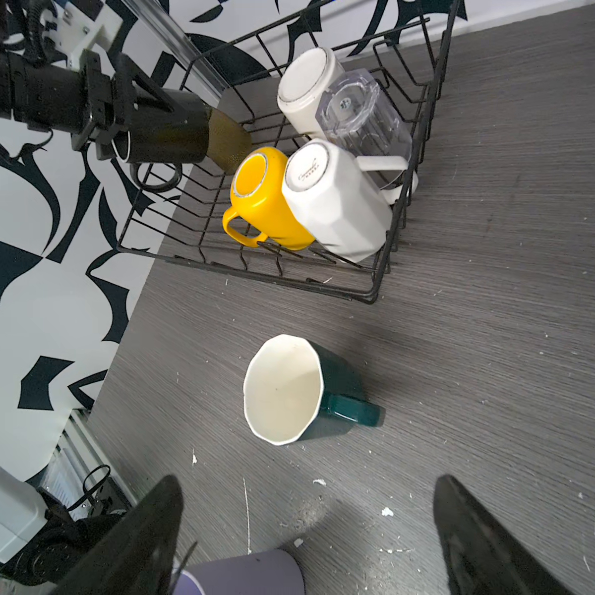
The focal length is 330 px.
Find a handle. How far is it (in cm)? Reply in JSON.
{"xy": [348, 407], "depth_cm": 25.4}
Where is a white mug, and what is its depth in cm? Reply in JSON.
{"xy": [338, 205], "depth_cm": 28.8}
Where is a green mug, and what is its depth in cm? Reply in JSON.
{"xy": [288, 381], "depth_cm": 33.1}
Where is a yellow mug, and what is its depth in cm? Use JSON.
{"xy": [259, 203], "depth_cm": 34.3}
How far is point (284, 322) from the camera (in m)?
0.439
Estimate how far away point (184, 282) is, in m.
0.600
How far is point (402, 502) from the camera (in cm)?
30.4
